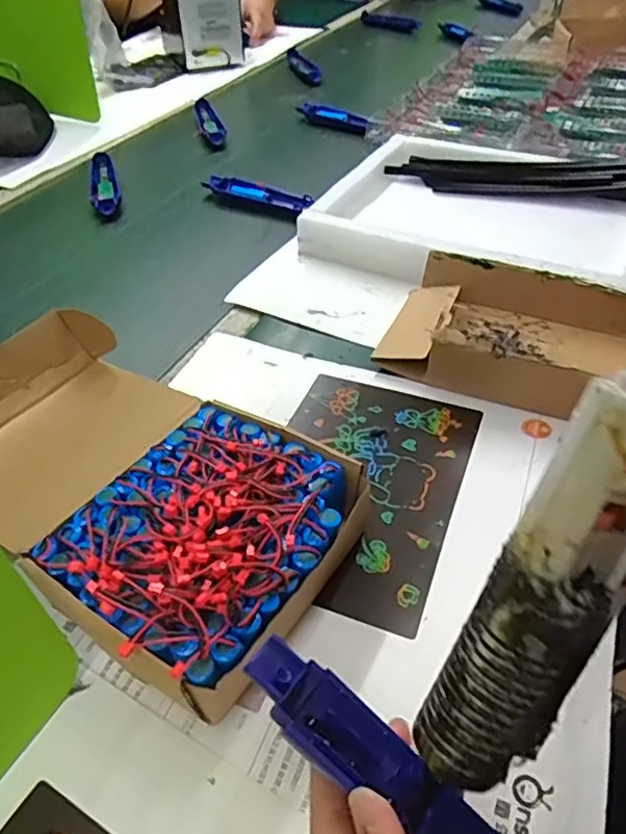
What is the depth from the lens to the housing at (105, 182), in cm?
84.8
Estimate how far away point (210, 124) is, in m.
1.00
